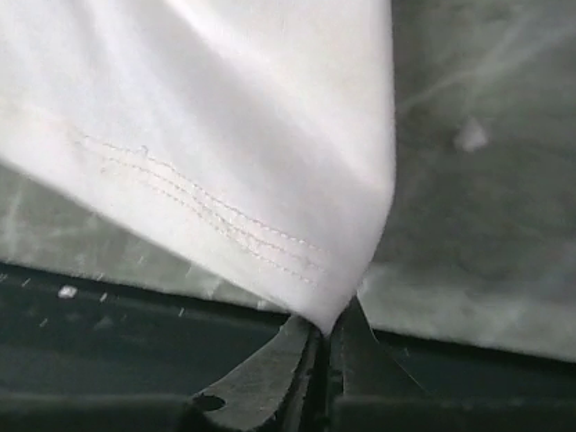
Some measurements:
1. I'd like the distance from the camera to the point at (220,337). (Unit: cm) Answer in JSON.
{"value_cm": 19.7}
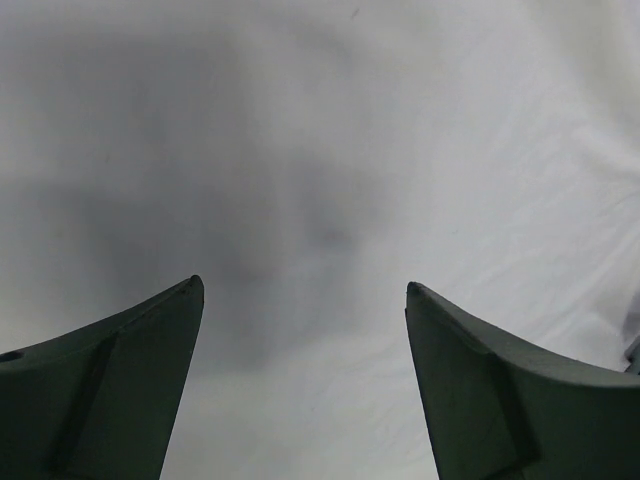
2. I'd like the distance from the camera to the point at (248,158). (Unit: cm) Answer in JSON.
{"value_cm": 15.4}
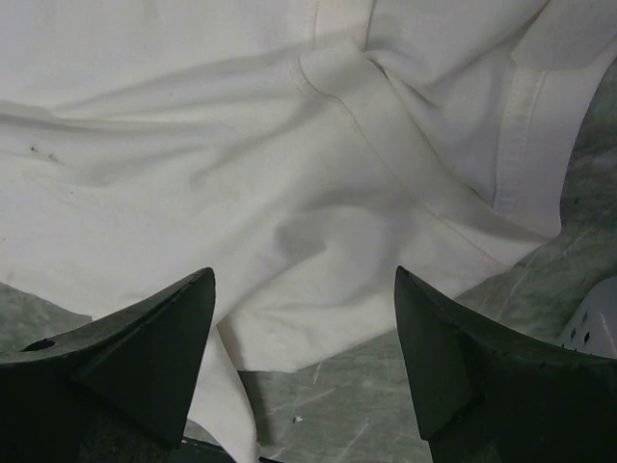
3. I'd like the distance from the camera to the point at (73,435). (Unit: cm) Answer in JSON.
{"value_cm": 6.7}
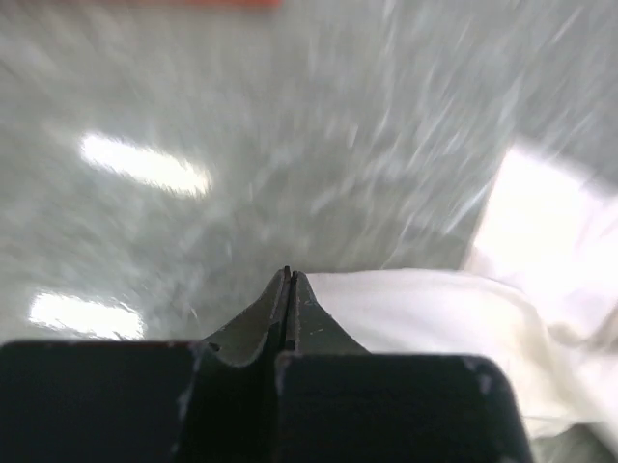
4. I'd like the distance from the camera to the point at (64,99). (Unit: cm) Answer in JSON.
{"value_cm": 23.5}
